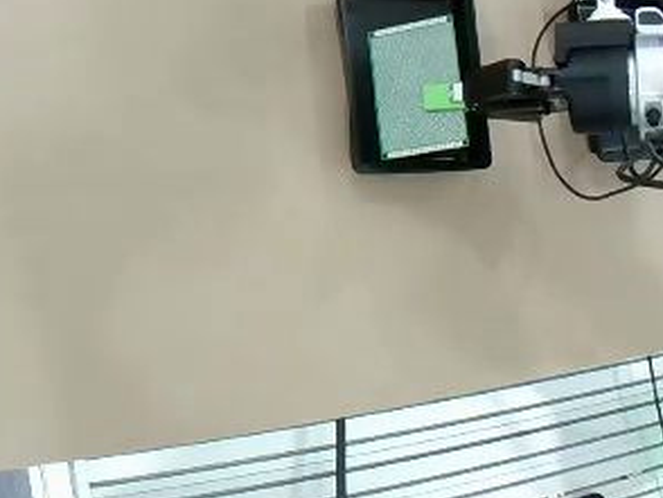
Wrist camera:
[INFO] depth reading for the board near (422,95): 68.6 cm
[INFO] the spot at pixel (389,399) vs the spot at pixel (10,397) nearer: the spot at pixel (10,397)
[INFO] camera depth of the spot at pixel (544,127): 80.7 cm
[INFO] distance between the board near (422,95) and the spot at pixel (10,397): 43.4 cm
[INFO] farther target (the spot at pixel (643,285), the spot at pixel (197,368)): the spot at pixel (643,285)
